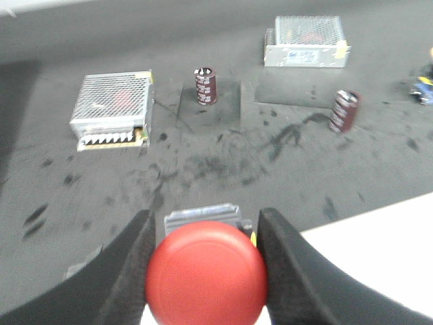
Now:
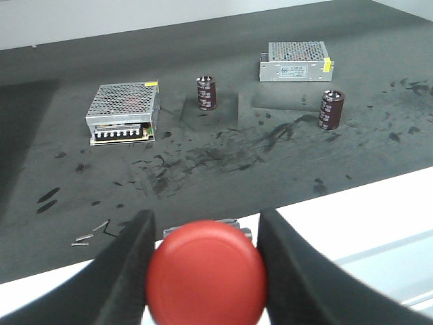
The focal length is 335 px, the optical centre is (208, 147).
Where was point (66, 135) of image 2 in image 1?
[52, 136]
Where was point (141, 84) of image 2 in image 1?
[132, 76]
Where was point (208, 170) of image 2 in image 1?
[208, 183]
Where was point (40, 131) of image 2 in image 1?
[23, 130]
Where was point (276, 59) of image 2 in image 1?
[284, 42]
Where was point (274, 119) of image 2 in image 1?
[280, 118]
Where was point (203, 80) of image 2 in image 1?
[202, 74]
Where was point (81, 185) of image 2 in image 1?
[70, 203]
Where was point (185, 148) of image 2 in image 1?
[182, 155]
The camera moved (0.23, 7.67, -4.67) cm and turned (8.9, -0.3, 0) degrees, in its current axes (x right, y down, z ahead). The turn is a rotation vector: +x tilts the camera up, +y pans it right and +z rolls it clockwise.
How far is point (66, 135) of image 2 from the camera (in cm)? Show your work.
Match in image 1: (52, 136)
Lens distortion: small
Corrected for the turn = (52, 136) rotated by (-8.9, 0.3, 0) degrees = (53, 188)
Parallax in y = 188 − 135 = 53 px
Pixels from centre = 188 − 147 = 41 px
Depth = (focal length × move down − pixels from centre × move ahead) / parallax = (335 × 7.67 − 41 × (-4.67)) / 53 = (2569.45 − (-191.47)) / 53 = 2760.92 / 53 = 52.1 cm
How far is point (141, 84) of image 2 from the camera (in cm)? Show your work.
Match in image 1: (132, 76)
Lens distortion: small
Corrected for the turn = (132, 76) rotated by (-8.9, 0.3, 0) degrees = (135, 129)
Parallax in y = 129 − 84 = 45 px
Pixels from centre = 129 − 147 = -18 px
Depth = (focal length × move down − pixels from centre × move ahead) / parallax = (335 × 7.67 − (-18) × (-4.67)) / 45 = (2569.45 − 84.06) / 45 = 2485.39 / 45 = 55.2 cm
